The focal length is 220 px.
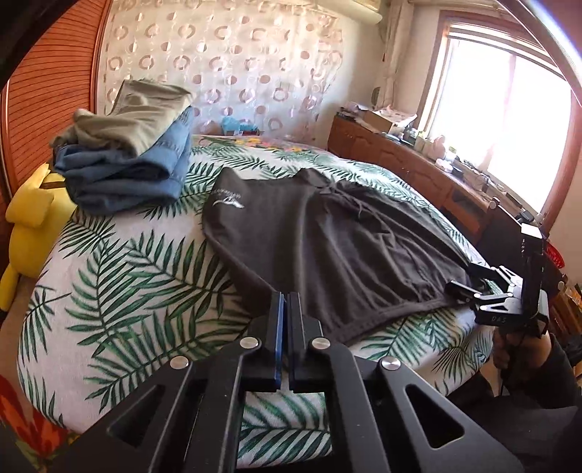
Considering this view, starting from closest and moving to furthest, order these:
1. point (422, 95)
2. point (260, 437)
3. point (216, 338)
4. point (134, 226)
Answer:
point (260, 437), point (216, 338), point (134, 226), point (422, 95)

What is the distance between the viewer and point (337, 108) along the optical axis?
1986 millimetres

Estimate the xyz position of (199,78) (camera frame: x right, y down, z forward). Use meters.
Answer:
(-0.735, -1.425, 1.442)

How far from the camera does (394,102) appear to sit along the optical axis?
170.9 cm

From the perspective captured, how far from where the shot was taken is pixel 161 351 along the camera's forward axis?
0.12 meters

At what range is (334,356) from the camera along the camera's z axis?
70mm

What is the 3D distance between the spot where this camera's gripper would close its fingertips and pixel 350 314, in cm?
6.9

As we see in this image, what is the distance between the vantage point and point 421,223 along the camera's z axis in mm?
319

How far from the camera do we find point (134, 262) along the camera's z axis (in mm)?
168

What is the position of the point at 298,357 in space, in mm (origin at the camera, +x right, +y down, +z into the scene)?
(5, 41, 75)

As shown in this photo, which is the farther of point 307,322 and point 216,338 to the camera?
point 216,338

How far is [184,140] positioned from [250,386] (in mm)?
296

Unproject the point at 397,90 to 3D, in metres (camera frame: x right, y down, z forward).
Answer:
(1.107, -1.526, 1.628)

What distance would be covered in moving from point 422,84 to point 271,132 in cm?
156.5

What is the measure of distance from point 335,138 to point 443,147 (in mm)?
1135

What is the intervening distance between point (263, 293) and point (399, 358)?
0.12 m

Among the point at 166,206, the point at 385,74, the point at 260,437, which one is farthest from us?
the point at 385,74

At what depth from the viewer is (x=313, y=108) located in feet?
6.30

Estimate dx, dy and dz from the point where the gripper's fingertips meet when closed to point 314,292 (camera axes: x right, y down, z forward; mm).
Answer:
(24, 5, 52)

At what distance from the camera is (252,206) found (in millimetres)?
259

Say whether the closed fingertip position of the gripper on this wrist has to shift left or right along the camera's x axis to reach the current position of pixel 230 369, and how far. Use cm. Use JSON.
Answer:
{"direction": "left", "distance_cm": 1.8}

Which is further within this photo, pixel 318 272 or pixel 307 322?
pixel 318 272

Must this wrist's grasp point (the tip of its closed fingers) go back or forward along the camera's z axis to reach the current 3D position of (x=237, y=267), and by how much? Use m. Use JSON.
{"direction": "forward", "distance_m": 0.051}

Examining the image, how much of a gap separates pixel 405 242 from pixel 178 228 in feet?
0.92

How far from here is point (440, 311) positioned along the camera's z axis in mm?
199

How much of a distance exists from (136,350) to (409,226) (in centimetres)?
36.5
